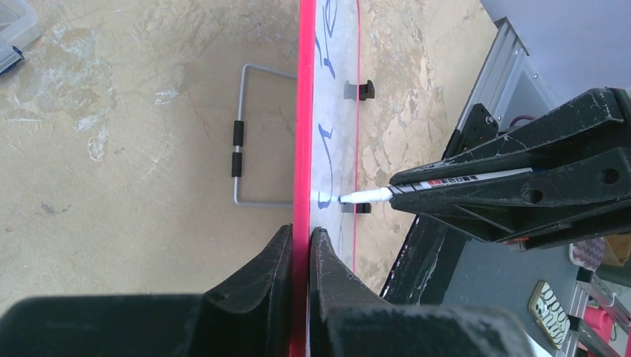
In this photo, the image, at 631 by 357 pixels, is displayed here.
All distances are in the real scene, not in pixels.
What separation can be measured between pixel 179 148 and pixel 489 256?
1.732 ft

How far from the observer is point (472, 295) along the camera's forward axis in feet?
1.750

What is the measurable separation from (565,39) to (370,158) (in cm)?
47.8

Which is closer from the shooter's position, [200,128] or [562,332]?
[200,128]

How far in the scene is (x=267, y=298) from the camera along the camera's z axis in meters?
0.071

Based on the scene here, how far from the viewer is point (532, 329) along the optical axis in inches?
24.54

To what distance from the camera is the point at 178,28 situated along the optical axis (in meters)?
0.317

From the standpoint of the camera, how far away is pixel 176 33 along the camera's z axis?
0.315 metres

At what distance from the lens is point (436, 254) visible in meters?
0.491

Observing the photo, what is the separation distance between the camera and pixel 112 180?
28.5cm

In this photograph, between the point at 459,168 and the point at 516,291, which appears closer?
the point at 459,168

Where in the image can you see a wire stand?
[238,134]

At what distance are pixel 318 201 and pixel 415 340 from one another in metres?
0.108

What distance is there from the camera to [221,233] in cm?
33.3

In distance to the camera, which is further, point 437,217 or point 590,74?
point 590,74

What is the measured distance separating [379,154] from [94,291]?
1.159 ft

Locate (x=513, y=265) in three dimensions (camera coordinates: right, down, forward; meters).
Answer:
(0.364, 0.159, 0.597)

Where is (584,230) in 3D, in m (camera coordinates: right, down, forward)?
(0.150, 0.028, 0.180)
